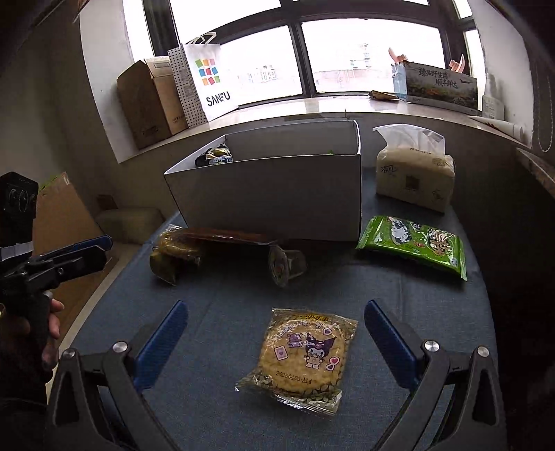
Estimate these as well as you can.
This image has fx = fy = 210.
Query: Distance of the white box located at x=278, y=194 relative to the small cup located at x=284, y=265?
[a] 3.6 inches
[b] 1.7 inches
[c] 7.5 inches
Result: [a]
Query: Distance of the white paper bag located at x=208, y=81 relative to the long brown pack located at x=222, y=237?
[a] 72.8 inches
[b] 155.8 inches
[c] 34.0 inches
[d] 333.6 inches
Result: [c]
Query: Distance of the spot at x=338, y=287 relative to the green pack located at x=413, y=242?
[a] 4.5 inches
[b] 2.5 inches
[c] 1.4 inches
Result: [a]
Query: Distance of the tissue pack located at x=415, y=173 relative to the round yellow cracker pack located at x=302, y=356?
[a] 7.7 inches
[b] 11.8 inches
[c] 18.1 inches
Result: [b]
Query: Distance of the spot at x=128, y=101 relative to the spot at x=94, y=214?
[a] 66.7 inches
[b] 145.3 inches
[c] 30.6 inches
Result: [c]
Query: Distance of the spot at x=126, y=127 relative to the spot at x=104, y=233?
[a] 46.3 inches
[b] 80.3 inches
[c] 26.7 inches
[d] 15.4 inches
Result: [c]
